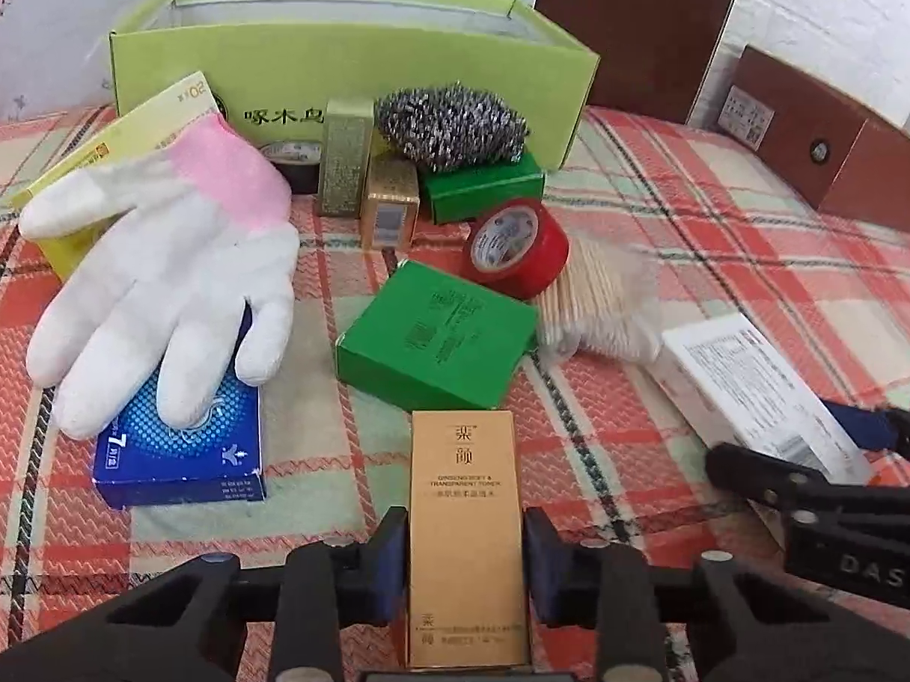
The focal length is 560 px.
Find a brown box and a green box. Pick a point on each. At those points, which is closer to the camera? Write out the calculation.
Brown box: at (842, 156), depth ≈ 39.3 cm
Green box: at (438, 342), depth ≈ 19.8 cm
Depths: 19.8 < 39.3
Closer: green box
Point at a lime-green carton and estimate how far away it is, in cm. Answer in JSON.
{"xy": [277, 45], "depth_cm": 23.2}
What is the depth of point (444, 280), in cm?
22.1
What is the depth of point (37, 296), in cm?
19.5
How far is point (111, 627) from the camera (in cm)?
6.2
